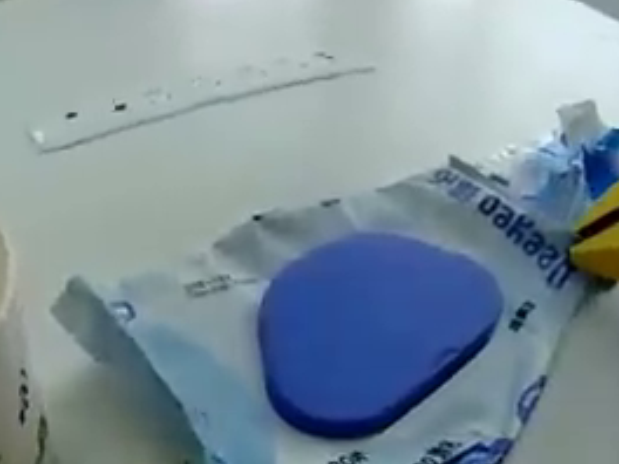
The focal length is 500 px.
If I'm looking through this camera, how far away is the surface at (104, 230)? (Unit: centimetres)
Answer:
21.5 cm
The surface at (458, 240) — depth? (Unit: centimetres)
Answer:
22.6 cm
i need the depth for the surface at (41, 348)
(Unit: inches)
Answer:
6.3 in
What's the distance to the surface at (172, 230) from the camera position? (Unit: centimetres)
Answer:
22.1 cm
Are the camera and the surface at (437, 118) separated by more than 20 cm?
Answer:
Yep
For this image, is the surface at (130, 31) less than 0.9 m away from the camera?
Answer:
Yep
